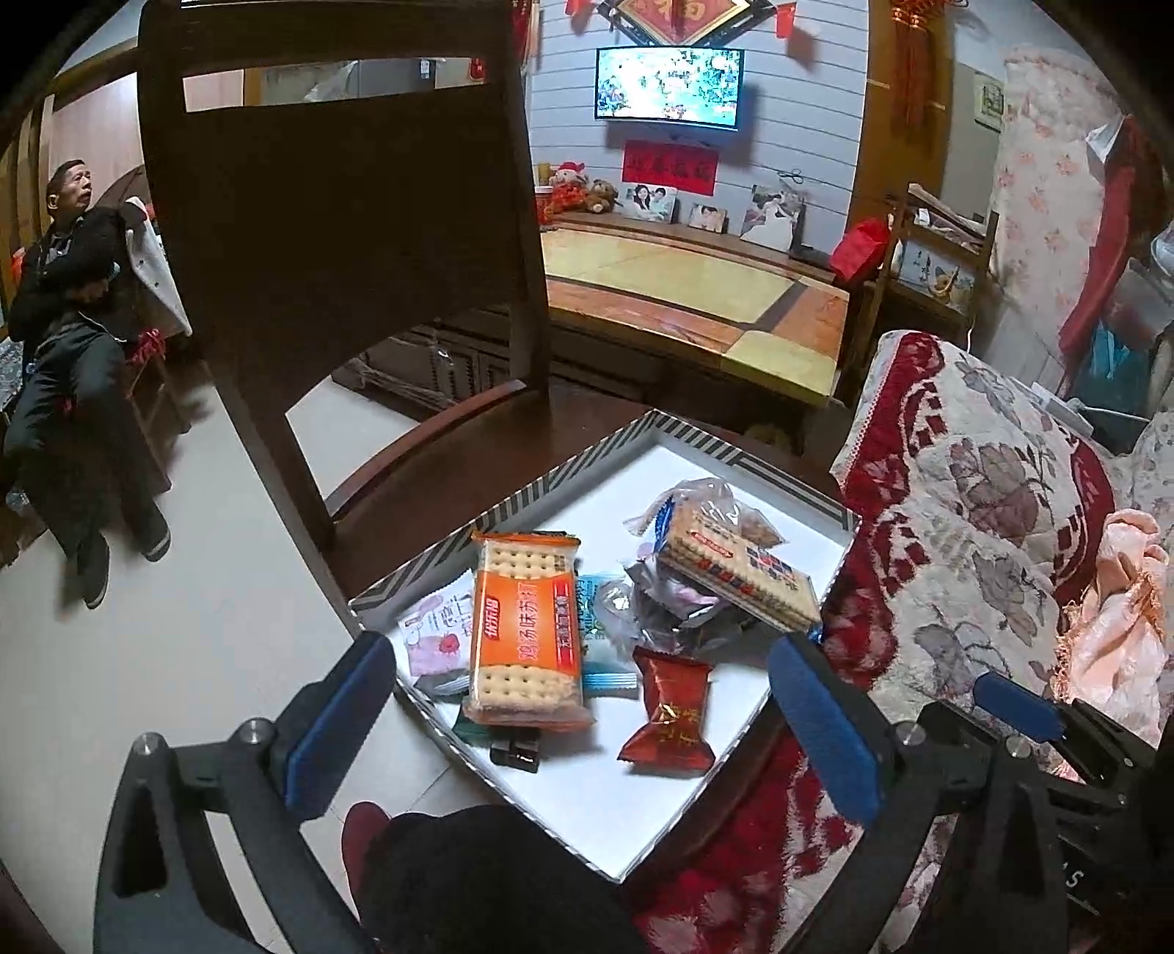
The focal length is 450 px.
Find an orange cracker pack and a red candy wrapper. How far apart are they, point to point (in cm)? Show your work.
Orange cracker pack: pixel (527, 667), depth ≈ 22.0 cm
Red candy wrapper: pixel (670, 740), depth ≈ 21.1 cm
Gap in the image plane ≈ 8.4 cm
Depth gap = 22.0 − 21.1 = 0.9 cm
Straight-line distance = √(gap in the image plane² + depth gap²) = √(8.4² + 0.9²) = 8.4 cm
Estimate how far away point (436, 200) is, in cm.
32.3
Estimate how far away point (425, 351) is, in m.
1.010
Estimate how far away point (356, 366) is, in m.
1.240
